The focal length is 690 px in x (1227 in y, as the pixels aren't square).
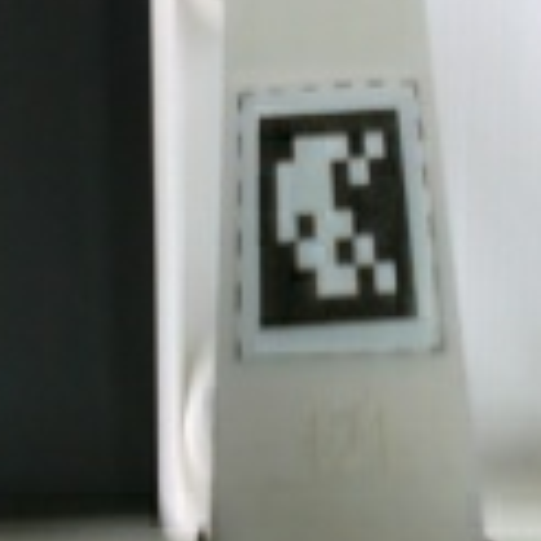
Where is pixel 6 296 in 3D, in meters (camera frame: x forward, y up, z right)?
(0.273, -0.006, -0.101)

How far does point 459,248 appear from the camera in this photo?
0.27 m

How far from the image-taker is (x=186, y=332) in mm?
269

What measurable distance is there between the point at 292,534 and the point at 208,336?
0.20 m

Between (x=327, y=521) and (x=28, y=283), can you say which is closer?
(x=327, y=521)

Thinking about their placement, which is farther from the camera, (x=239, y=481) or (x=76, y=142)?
(x=76, y=142)

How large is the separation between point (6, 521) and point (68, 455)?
0.03m

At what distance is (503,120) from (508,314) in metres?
0.04

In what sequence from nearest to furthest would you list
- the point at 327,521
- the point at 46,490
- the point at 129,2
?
the point at 327,521 < the point at 129,2 < the point at 46,490

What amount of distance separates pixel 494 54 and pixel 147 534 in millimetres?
171

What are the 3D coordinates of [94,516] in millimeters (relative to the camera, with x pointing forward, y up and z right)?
(285, -56, -71)

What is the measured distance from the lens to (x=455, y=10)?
25.9 centimetres

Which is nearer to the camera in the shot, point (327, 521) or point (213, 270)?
point (327, 521)

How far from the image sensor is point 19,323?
274 millimetres

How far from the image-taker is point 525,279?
273 millimetres

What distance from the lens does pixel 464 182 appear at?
10.55 inches

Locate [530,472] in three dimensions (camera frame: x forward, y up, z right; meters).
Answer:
(0.283, -0.047, 0.106)

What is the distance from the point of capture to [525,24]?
0.26m

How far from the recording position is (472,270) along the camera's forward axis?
0.893ft

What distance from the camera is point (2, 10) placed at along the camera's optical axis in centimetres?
25.9

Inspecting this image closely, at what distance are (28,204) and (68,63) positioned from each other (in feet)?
0.11

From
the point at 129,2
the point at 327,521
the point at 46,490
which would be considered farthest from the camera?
the point at 46,490

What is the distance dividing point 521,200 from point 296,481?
0.21 meters
